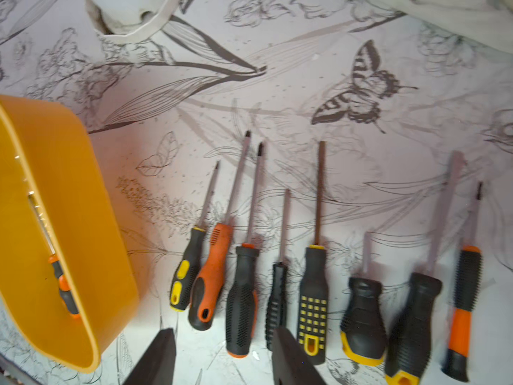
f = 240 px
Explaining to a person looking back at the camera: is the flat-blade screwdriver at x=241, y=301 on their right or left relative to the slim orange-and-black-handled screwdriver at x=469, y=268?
Right
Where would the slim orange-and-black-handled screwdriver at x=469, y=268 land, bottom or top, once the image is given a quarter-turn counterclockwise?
Top
